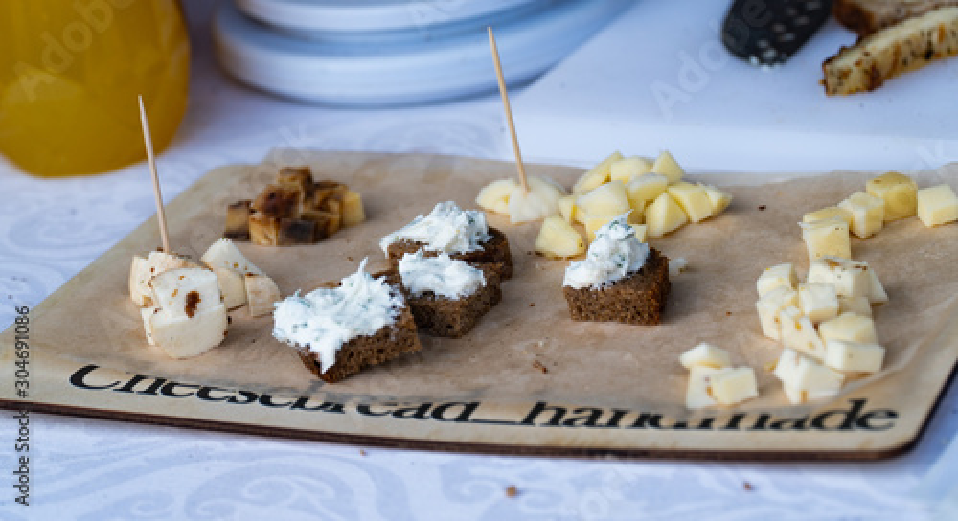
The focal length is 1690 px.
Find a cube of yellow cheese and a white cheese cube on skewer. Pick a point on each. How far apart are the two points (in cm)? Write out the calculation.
Cube of yellow cheese: at (805, 378), depth ≈ 53.0 cm
White cheese cube on skewer: at (188, 332), depth ≈ 59.5 cm
Difference across the image ≈ 20.4 cm
Depth difference = 59.5 - 53.0 = 6.5 cm
Straight-line distance = √(difference across the image² + depth difference²) = √(20.4² + 6.5²) = 21.4 cm
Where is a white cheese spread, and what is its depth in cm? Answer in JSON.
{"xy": [338, 315], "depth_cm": 58.0}
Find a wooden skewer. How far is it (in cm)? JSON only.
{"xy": [508, 112], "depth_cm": 65.1}
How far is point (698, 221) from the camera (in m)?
0.65
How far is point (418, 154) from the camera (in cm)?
74.5
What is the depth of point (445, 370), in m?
0.58
